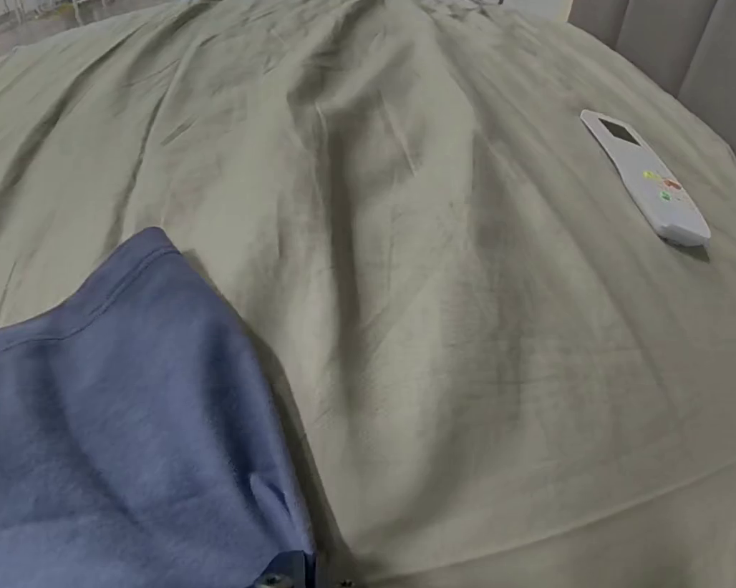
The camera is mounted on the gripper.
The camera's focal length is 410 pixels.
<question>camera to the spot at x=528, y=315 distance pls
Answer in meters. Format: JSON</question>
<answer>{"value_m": 0.157}</answer>
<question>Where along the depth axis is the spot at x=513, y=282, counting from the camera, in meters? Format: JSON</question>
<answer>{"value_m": 0.167}</answer>
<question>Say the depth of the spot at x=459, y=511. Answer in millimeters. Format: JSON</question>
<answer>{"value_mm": 108}</answer>
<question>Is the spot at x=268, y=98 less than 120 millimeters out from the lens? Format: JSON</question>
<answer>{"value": false}</answer>
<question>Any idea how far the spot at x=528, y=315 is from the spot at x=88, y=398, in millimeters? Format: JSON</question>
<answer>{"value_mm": 170}</answer>
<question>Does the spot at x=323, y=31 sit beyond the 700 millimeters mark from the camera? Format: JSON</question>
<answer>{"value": false}</answer>
